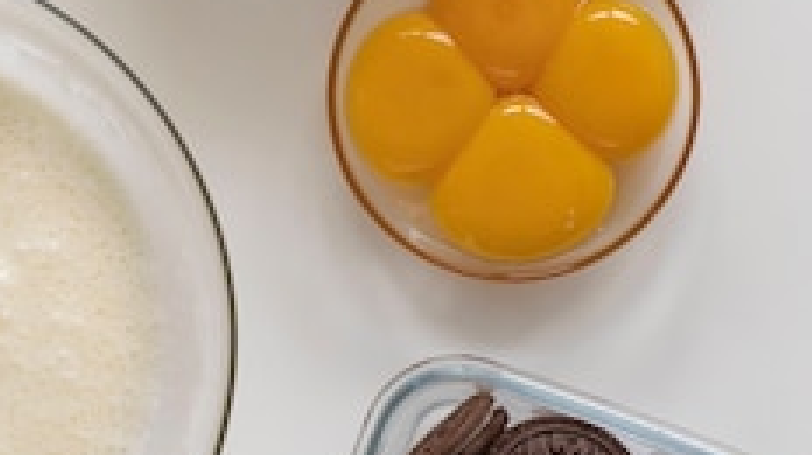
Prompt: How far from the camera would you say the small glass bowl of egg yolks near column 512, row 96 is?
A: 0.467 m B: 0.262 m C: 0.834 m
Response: C

